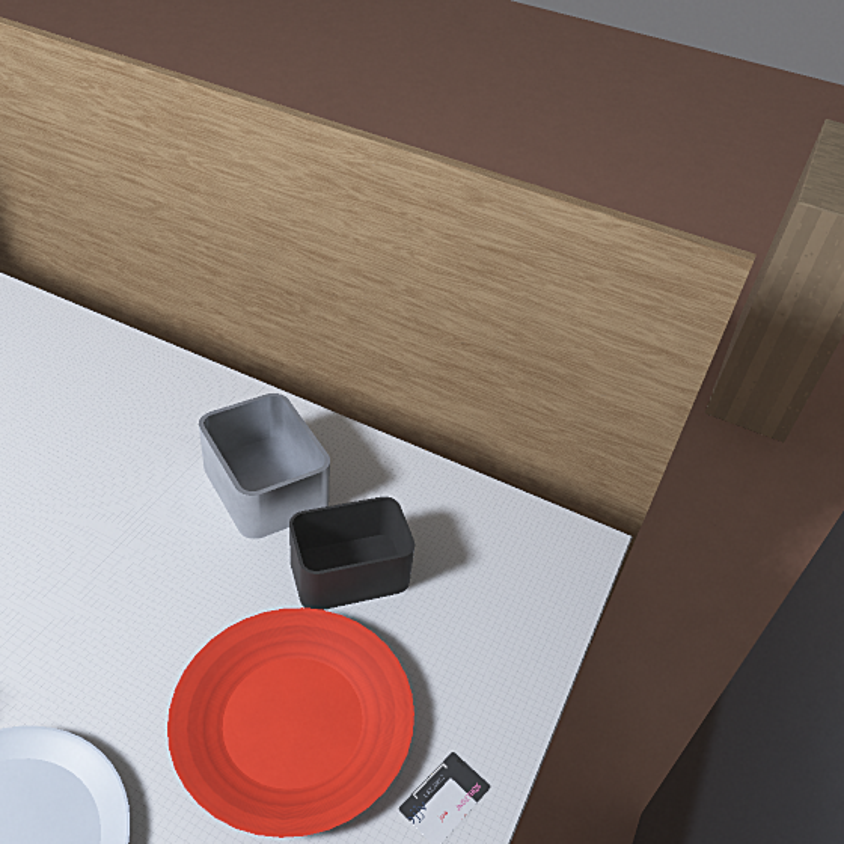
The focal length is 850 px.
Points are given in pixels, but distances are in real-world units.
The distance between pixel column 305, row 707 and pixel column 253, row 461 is 37.4 cm.
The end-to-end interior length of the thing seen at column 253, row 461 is 15.1 cm.
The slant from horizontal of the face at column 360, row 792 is 23°.
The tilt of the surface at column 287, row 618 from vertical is 67°.
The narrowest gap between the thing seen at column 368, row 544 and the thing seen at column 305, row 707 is 1.2 cm.
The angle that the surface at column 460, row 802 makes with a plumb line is 90°.
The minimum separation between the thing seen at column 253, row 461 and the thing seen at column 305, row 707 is 12.6 cm.
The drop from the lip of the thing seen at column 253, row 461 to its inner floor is 7.8 cm.
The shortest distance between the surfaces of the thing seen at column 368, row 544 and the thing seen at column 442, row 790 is 20.8 cm.
